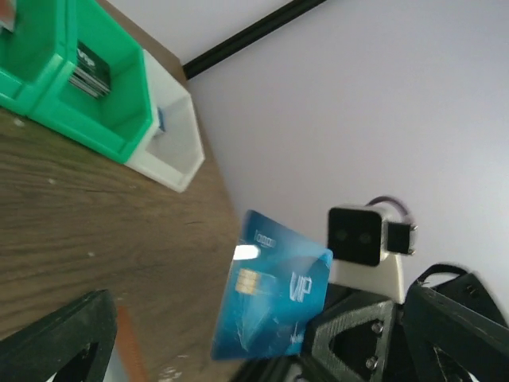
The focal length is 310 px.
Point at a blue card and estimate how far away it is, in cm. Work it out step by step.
Location: (274, 294)
Edges: (259, 358), (291, 229)
Span in pixels = sqrt((291 - 259)^2 + (358 - 229)^2) = 133 px
Real span: about 5.3 cm
Depth = focal length * real span / span in pixels = 310 * 5.3 / 133 = 12.4 cm
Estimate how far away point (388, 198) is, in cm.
69.1
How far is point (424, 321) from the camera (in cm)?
8.4
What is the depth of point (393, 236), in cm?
22.2
